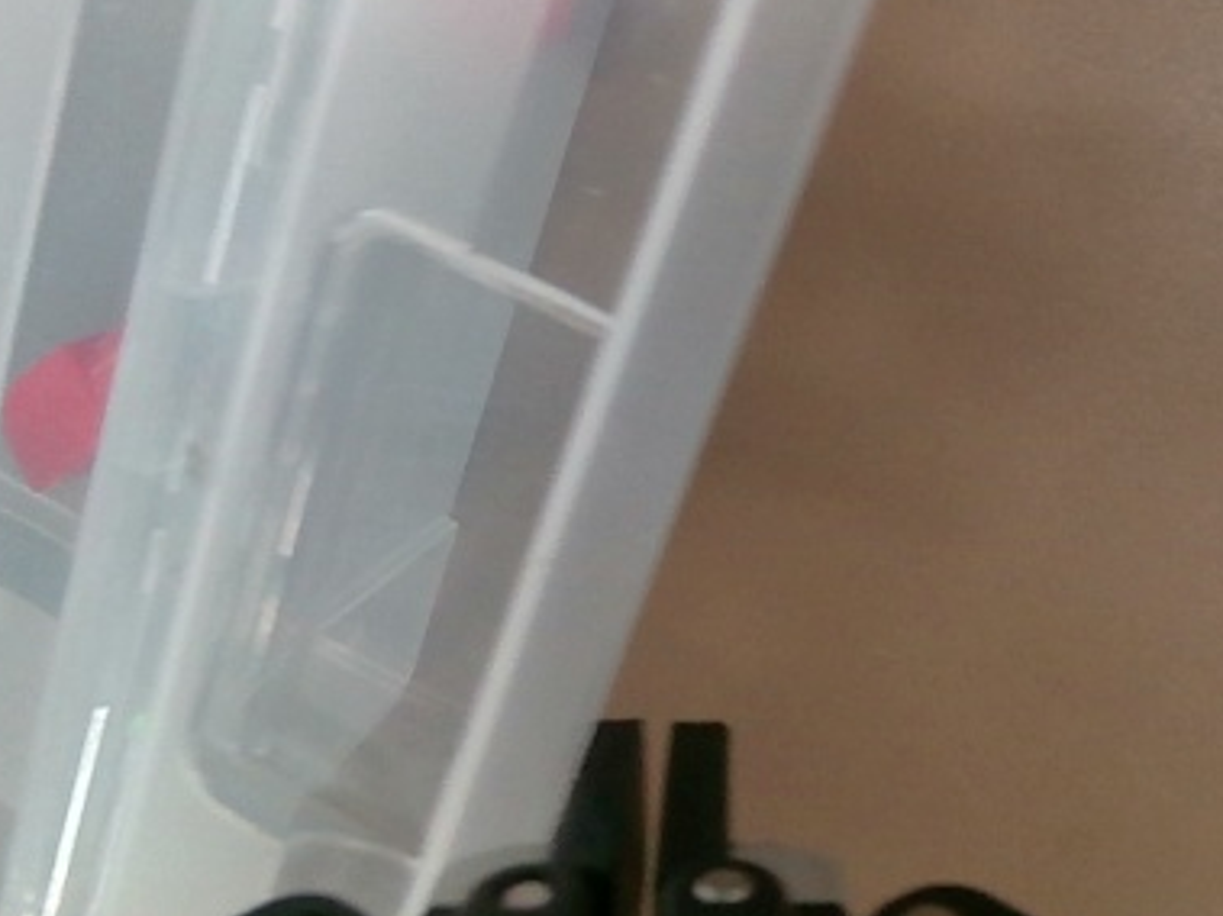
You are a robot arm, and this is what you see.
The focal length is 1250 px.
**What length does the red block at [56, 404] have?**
About 2.6 cm

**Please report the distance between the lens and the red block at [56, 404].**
About 21.1 cm

